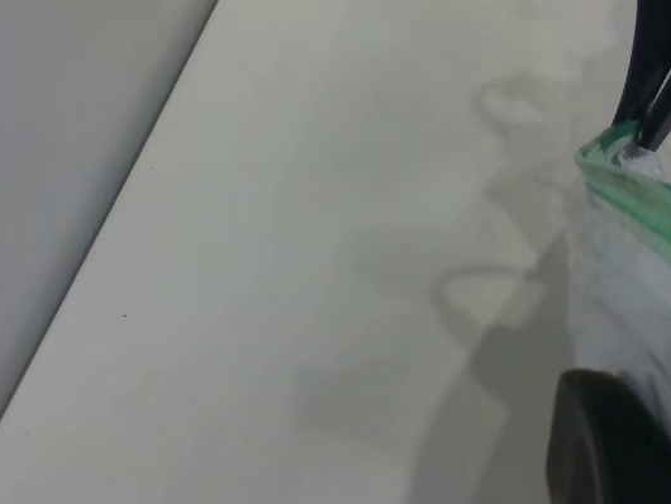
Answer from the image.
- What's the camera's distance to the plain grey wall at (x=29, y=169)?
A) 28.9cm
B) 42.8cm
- B
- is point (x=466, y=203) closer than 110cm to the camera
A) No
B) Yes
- B
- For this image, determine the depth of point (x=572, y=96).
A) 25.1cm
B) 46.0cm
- B
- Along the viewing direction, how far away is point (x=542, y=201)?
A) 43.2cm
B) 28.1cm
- A
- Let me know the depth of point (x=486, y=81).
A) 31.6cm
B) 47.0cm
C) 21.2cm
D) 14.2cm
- B
